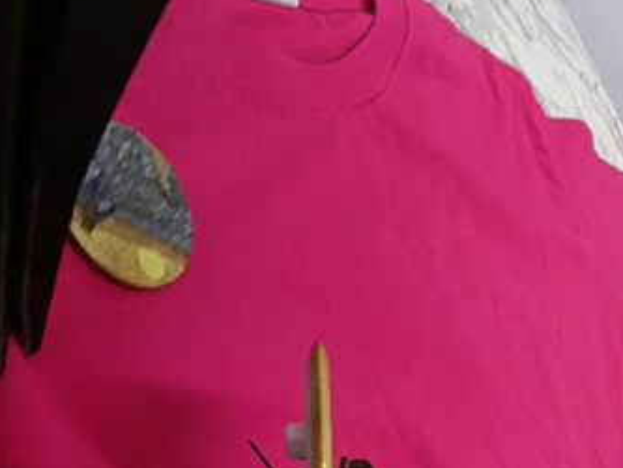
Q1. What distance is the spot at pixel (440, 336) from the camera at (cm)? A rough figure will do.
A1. 22

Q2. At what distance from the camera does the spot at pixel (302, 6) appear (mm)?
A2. 257

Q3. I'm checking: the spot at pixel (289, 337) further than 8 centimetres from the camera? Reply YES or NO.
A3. YES

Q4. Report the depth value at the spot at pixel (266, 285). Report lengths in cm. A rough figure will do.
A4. 18

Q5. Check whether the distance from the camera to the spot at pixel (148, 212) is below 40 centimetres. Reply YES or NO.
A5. YES

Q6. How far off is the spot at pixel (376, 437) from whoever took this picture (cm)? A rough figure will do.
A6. 18

